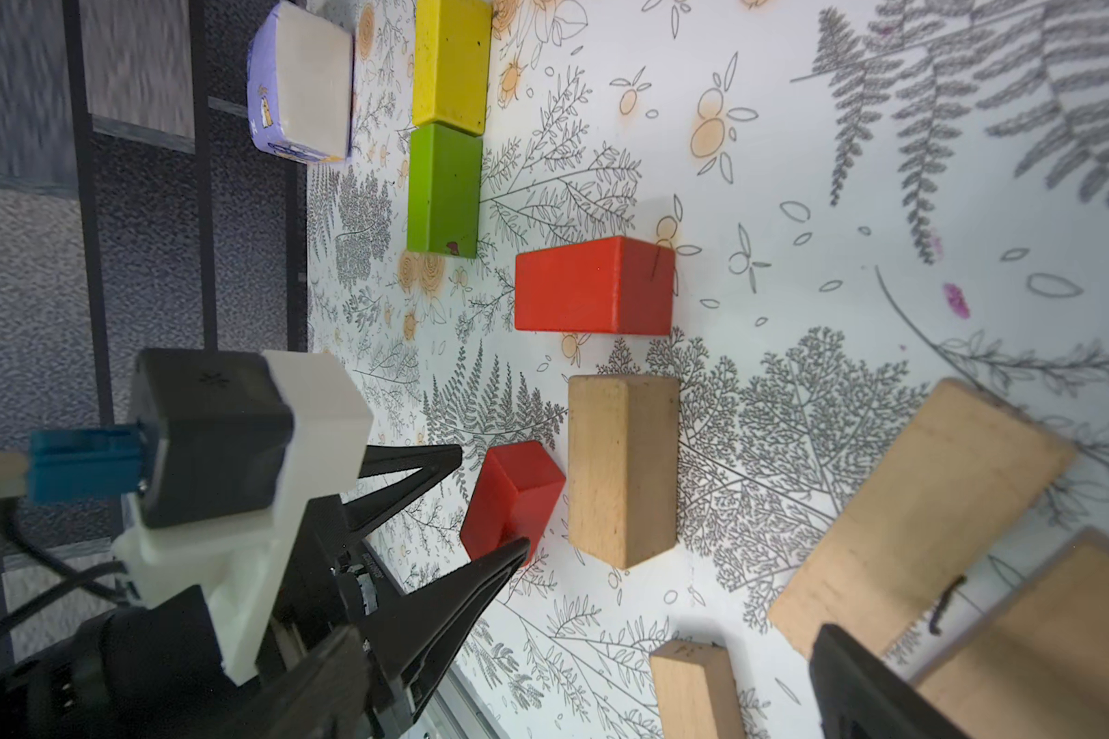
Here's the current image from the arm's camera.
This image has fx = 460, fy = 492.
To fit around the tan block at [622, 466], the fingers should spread 4 cm.
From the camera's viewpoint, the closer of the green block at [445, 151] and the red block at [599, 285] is the red block.
